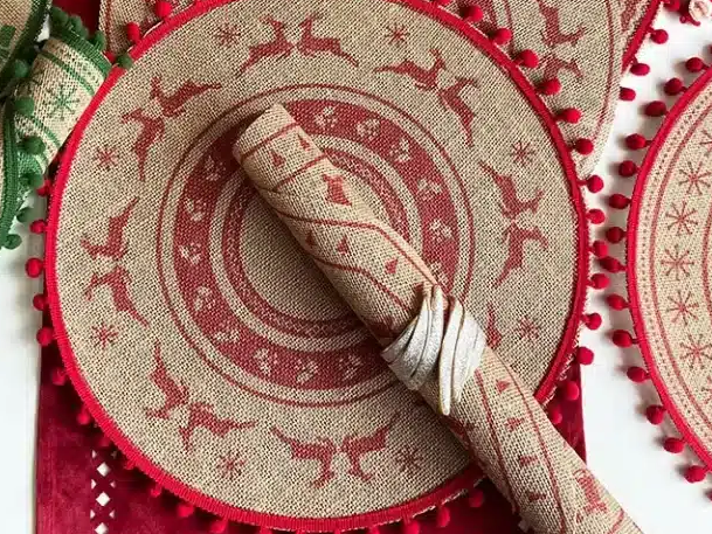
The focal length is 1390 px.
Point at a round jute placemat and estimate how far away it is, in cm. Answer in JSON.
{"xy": [248, 292], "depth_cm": 94.8}
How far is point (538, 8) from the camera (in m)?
0.981
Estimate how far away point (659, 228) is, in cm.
98.5
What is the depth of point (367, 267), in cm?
90.8
